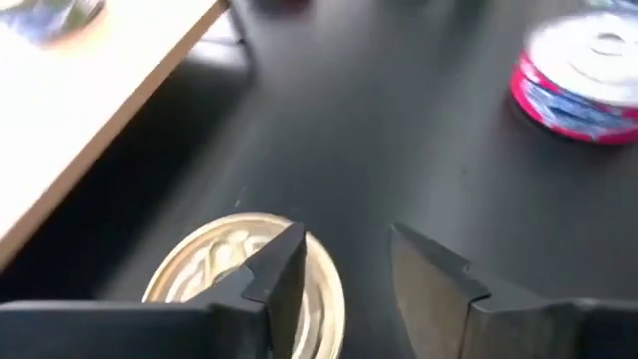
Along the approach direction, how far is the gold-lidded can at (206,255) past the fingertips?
2.4 centimetres
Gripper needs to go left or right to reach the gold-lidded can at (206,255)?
left
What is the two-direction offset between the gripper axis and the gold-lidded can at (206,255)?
6.0 centimetres to the left, then 2.2 centimetres down
